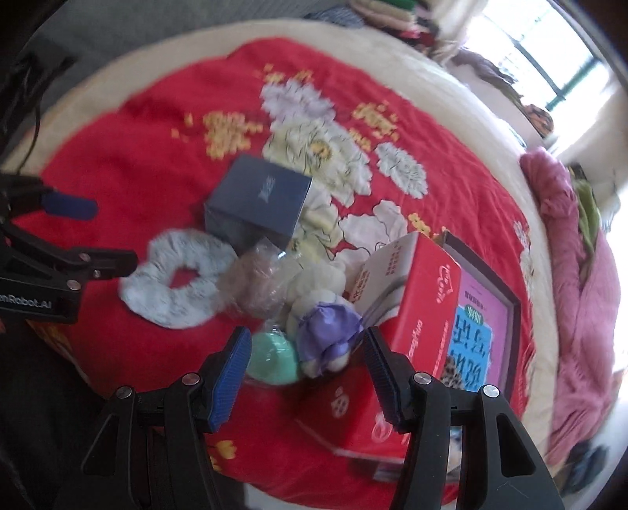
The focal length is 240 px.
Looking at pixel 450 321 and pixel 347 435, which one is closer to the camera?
pixel 347 435

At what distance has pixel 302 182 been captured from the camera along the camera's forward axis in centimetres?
20.8

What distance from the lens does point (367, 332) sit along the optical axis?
0.356 ft

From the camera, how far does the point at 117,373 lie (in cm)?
14.6

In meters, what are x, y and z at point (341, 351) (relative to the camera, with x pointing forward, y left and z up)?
(0.160, -0.022, -0.057)

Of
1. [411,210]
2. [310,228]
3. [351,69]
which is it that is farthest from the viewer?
[351,69]

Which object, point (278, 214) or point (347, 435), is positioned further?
point (278, 214)

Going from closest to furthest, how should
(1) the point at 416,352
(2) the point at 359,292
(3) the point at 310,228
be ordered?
(1) the point at 416,352
(2) the point at 359,292
(3) the point at 310,228

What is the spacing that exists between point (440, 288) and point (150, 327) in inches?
9.58

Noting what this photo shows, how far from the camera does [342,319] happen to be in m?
0.168

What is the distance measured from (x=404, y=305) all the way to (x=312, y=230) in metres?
0.136

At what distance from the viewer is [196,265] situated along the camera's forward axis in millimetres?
202

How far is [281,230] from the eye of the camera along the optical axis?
0.180 metres

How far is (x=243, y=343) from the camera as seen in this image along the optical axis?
0.347ft

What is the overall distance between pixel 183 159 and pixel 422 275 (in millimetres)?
276

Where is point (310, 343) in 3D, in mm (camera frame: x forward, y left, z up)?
(169, -1, -54)

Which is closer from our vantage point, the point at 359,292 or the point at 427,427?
the point at 427,427

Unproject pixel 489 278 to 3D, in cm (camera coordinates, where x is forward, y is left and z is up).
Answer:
(30.2, -28.1, -1.5)

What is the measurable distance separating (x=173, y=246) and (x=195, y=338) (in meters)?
0.085

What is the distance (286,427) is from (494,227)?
489mm

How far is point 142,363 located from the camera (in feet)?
0.518

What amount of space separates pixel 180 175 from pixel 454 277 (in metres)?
0.297

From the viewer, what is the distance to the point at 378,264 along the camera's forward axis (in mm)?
209
